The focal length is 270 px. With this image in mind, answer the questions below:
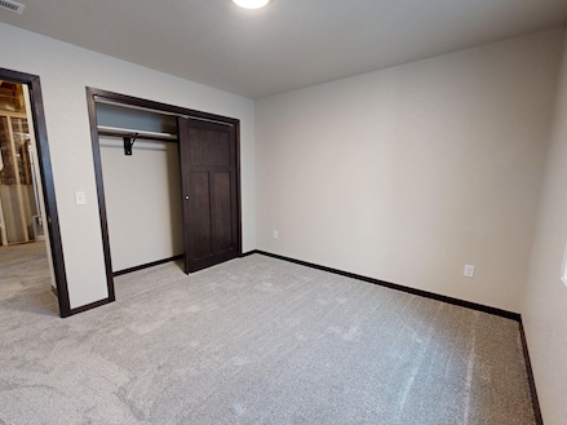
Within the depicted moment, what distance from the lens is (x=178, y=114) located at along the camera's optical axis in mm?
3094

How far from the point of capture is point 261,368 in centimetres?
178

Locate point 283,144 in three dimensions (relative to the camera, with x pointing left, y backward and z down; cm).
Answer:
(1, -373, -93)

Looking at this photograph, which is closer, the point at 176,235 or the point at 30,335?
the point at 30,335

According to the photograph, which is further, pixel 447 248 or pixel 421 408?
pixel 447 248

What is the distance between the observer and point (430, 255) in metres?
2.77

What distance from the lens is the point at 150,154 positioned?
3542 millimetres

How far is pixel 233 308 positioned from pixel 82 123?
6.99 ft

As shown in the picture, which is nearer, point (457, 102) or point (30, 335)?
point (30, 335)

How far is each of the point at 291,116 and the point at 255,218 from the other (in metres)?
1.61

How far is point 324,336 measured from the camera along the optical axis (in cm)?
215

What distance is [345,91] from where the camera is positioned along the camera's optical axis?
3.08 meters

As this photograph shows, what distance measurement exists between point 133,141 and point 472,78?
3594 millimetres

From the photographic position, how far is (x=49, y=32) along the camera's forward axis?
203 cm

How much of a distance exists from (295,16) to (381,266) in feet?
8.25

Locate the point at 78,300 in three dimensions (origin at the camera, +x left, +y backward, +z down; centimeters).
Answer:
(189, -241, 81)

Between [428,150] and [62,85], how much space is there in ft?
10.7

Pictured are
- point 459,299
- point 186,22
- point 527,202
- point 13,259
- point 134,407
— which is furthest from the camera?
point 13,259

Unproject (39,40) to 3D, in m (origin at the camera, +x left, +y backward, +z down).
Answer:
(1.91, -2.05, -1.34)

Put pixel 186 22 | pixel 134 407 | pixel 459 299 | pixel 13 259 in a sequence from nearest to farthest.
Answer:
1. pixel 134 407
2. pixel 186 22
3. pixel 459 299
4. pixel 13 259

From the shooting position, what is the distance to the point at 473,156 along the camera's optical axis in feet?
8.08

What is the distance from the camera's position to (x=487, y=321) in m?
2.41

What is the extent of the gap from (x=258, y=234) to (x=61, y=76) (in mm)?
2935
